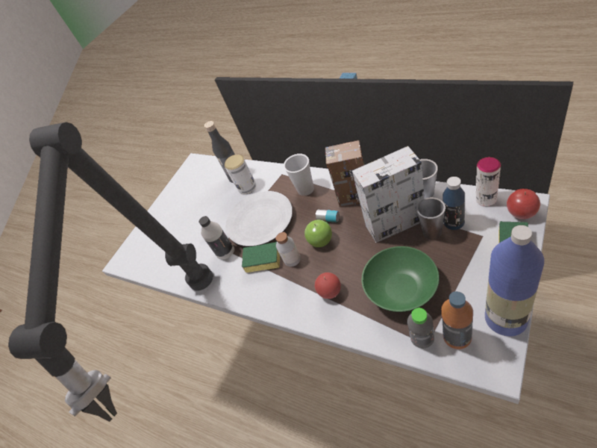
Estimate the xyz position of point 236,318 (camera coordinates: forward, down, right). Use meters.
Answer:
(2.259, 0.486, -0.321)

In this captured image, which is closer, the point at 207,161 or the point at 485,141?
the point at 485,141

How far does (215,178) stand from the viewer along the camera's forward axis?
154.2 cm

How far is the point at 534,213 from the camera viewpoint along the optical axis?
107.4 cm

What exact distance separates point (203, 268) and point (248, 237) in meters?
0.165

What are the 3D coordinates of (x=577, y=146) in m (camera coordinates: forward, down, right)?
(2.358, -0.415, 1.501)

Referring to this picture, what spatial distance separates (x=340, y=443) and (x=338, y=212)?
1038mm

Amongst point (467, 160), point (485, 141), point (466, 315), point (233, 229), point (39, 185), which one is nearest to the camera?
point (39, 185)

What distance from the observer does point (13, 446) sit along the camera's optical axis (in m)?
2.144

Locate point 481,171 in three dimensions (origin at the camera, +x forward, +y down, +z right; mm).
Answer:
(1076, -129, 449)

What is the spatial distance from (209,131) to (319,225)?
0.468m

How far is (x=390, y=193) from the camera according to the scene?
1.066m

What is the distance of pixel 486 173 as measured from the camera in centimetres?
107.2

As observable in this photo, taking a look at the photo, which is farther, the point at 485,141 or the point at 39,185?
the point at 485,141

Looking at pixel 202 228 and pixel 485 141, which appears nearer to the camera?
pixel 202 228

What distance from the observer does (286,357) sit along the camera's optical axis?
6.723ft

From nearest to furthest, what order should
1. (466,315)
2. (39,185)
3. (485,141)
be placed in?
(39,185), (466,315), (485,141)

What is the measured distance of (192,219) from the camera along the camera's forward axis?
4.733 feet

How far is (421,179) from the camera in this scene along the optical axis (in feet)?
3.501

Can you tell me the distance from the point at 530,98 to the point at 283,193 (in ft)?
2.547

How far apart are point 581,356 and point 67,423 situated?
7.610 ft

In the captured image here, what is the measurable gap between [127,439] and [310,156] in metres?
1.528

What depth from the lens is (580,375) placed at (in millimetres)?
1678
